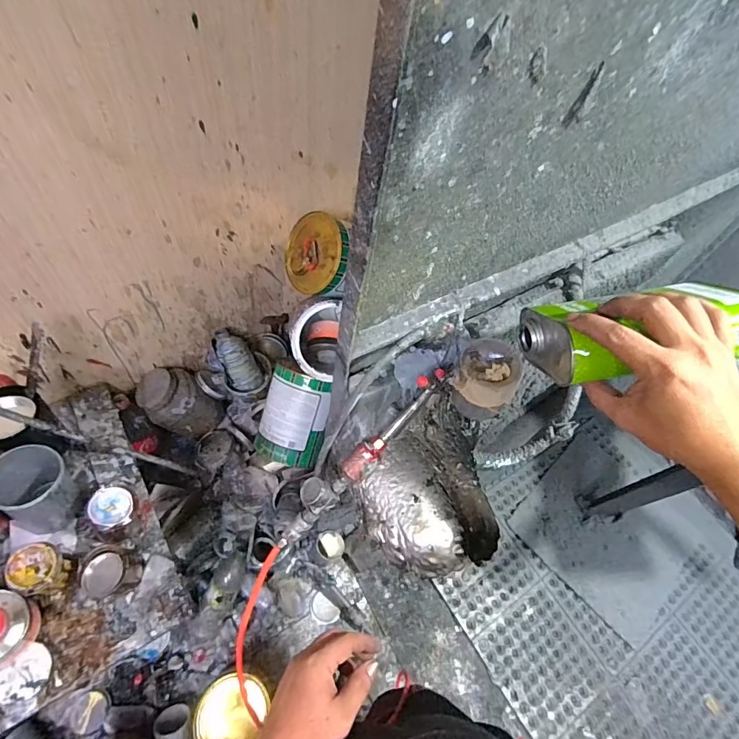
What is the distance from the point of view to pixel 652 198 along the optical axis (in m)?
0.651

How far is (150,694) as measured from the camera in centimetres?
110.7

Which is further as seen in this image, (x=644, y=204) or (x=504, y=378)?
(x=644, y=204)

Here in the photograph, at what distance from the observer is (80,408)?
35.00 inches

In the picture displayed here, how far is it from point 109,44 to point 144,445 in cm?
77.8

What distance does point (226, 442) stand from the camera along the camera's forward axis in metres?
1.064

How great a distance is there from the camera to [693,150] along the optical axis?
0.601m

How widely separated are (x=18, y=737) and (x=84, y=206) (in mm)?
1221

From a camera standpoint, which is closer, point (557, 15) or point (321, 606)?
point (557, 15)

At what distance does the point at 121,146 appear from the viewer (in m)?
0.611

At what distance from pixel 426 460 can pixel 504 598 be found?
0.988 m

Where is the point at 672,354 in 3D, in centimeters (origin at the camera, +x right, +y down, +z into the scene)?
(22.4, -1.1, 31.8)

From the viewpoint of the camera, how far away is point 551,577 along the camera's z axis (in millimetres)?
1350

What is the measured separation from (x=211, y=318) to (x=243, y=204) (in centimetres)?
28.6

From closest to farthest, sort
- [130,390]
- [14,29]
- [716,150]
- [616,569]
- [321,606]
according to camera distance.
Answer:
1. [14,29]
2. [716,150]
3. [130,390]
4. [321,606]
5. [616,569]

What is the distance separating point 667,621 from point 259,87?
5.791 ft

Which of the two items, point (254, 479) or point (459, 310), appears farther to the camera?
point (254, 479)

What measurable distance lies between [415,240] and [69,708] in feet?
4.687

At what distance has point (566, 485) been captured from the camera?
1.492m

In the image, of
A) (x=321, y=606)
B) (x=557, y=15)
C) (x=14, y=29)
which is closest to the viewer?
(x=557, y=15)

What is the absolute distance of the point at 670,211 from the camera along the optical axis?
0.690m

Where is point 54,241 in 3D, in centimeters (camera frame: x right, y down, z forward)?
(-48.4, -19.7, 66.0)

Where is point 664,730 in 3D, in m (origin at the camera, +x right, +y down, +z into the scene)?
(0.815, 0.997, 1.184)
